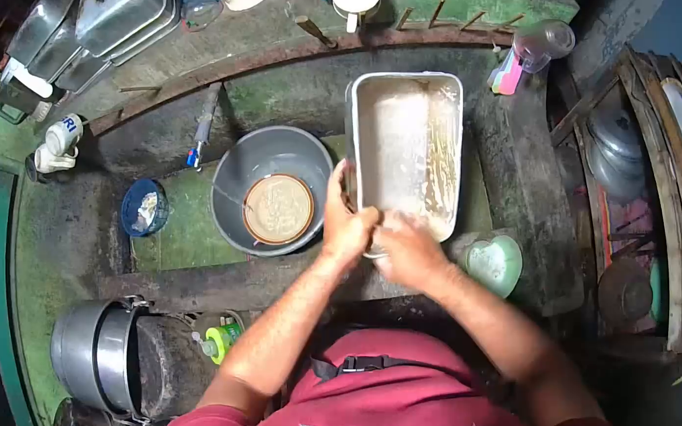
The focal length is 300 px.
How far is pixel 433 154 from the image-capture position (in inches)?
19.47

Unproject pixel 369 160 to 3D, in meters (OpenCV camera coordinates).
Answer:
(0.046, -0.085, 0.488)

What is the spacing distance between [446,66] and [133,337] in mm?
1057

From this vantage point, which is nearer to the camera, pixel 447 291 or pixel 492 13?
pixel 447 291

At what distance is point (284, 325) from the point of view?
1.209 feet

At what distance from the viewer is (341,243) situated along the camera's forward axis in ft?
1.31

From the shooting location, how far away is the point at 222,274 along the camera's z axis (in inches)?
30.38

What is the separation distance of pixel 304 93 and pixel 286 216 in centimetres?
36.5

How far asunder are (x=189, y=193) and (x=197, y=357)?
0.65 m

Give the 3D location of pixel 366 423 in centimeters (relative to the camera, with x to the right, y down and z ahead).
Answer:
(1.8, 17.6, 20.9)

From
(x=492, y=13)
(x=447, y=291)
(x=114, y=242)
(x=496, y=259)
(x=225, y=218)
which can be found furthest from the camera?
(x=114, y=242)

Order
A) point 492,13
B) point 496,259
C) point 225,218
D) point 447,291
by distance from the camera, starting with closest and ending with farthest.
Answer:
point 447,291 < point 492,13 < point 496,259 < point 225,218

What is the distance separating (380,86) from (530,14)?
416mm

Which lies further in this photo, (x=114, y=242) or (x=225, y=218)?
(x=114, y=242)

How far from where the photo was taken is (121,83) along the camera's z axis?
544 millimetres

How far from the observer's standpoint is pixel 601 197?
35.09 inches

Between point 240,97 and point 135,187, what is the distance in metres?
0.77

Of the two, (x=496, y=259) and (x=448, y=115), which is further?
(x=496, y=259)

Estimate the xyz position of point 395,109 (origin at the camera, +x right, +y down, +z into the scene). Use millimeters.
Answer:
(85, -168, 464)

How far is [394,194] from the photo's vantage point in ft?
1.76

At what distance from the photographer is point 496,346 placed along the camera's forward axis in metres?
0.34

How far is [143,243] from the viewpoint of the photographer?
1.07m

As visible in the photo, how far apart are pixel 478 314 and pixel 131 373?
2.609 feet
